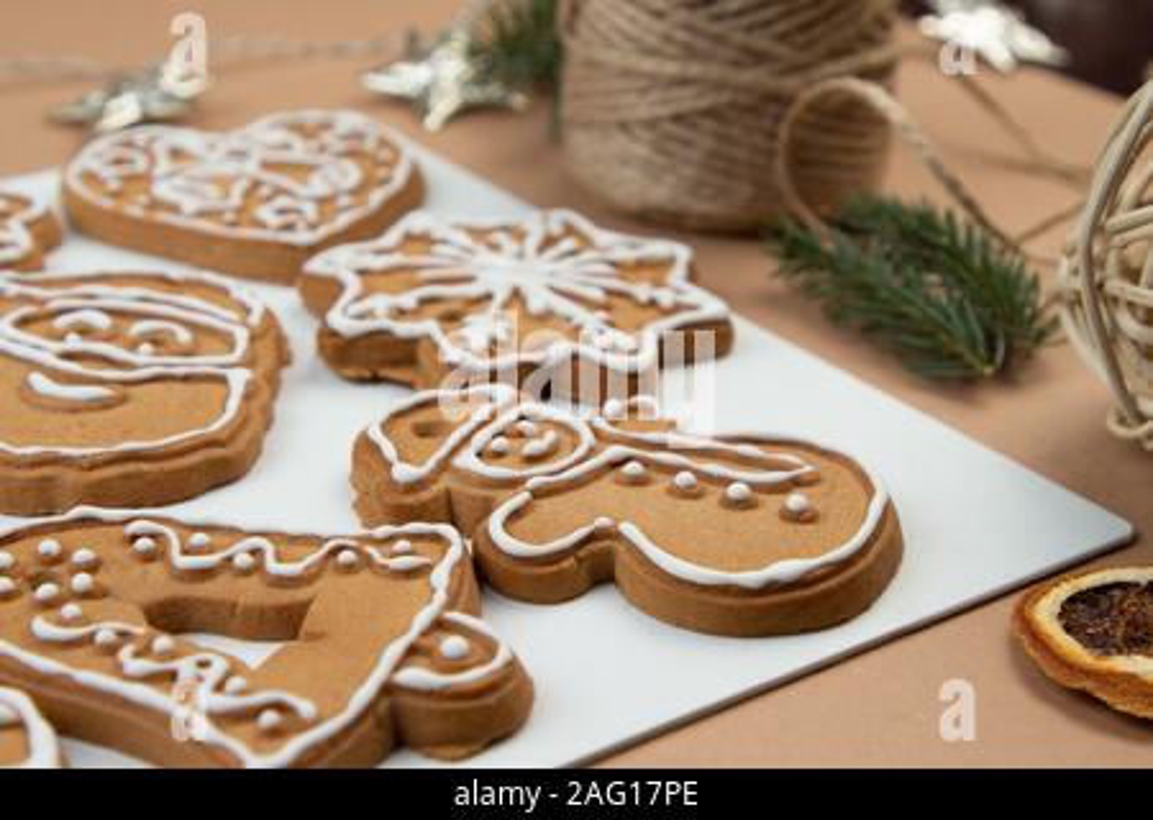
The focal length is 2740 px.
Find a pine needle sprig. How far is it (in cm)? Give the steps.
Position in the image: (921, 288)
Endpoints: (772, 231), (1051, 336)
Size in pixels = sqrt((1051 - 772)^2 + (336 - 231)^2) = 298 px
Actual size: about 6.1 cm
Depth = focal length * actual size / size in pixels = 2740 * 6.1 / 298 = 56.1 cm
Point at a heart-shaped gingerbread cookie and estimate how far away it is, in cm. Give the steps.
Position in the image: (244, 190)
Endpoints: (65, 198), (421, 183)
Size in pixels = sqrt((421 - 65)^2 + (198 - 183)^2) = 356 px
Actual size: about 7.9 cm
Depth = focal length * actual size / size in pixels = 2740 * 7.9 / 356 = 60.8 cm
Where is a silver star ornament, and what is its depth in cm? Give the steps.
Position in the image: (441, 80)
Endpoints: (367, 73), (523, 96)
Size in pixels = sqrt((523 - 367)^2 + (96 - 73)^2) = 158 px
Actual size: about 4.0 cm
Depth = focal length * actual size / size in pixels = 2740 * 4.0 / 158 = 69.4 cm
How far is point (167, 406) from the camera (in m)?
0.520
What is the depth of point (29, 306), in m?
0.550
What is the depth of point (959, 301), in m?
0.558
